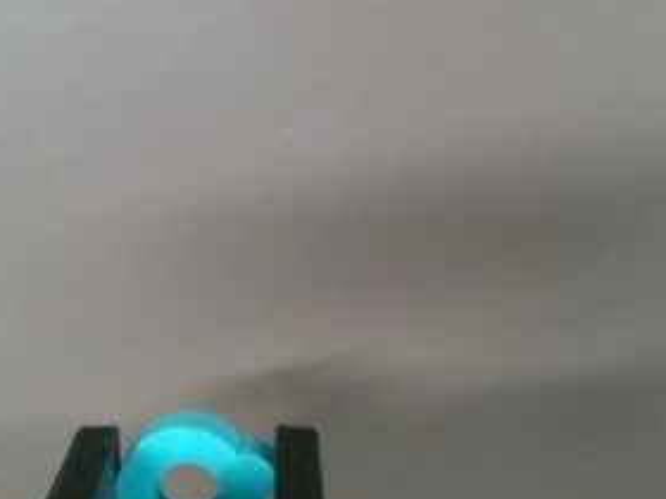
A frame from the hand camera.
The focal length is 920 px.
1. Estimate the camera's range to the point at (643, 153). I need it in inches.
8.6
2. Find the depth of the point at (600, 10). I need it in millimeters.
211
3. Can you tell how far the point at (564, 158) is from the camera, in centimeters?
21.7
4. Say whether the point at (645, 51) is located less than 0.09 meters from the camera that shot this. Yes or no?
no
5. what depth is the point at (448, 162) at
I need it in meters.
0.216
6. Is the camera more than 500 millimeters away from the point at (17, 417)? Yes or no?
no
